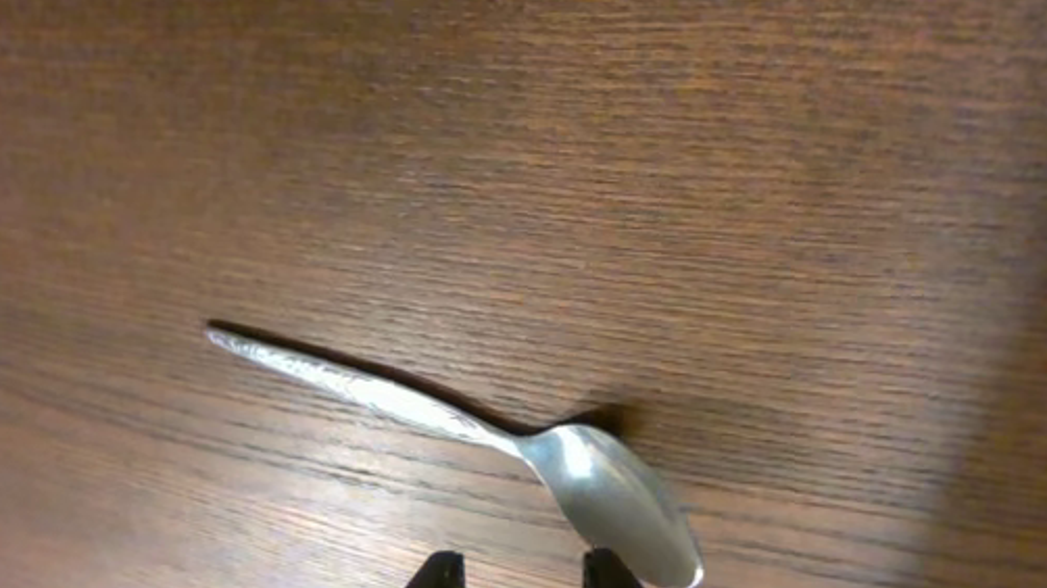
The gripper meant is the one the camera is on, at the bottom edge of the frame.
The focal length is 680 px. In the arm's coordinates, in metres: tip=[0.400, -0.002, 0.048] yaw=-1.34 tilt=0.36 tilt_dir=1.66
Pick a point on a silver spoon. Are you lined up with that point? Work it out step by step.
Silver spoon: pixel (607, 491)
Spot straight below the gripper: (617, 412)
Error right in the picture ≈ 0.000 m
Error up in the picture ≈ -0.016 m
Picture right, in the arm's axes = (cos(yaw), sin(yaw)) = (cos(-1.34), sin(-1.34)) = (0.229, -0.973)
Picture up, in the arm's axes = (-sin(yaw), cos(yaw)) = (0.973, 0.229)
Move = error right · picture right + error up · picture up = 0.000 · (0.229, -0.973) + (-0.016) · (0.973, 0.229) = (-0.016, -0.004) m
Target = tip + move = (0.400, -0.002) + (-0.016, -0.004) = (0.384, -0.006) m
Distance to move = √((-0.016)² + (-0.004)²) = 0.016 m
Lined up (within 0.02 m)? 0.016 < 0.02, so yes
